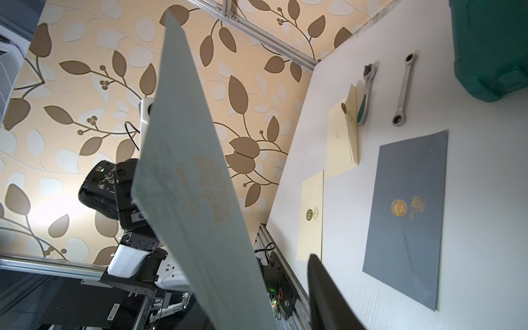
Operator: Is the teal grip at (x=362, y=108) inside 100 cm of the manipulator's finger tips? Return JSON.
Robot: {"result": true}
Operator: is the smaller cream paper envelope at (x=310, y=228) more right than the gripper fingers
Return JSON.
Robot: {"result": true}
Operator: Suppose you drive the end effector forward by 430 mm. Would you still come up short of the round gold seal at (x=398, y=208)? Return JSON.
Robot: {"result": false}
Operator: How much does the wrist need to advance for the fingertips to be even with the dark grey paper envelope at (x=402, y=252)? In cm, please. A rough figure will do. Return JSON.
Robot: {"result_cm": 13}
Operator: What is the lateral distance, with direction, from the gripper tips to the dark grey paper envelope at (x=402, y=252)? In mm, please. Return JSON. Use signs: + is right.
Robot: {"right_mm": 196}
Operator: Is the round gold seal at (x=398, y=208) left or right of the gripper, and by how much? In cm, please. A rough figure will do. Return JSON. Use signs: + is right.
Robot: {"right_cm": 21}
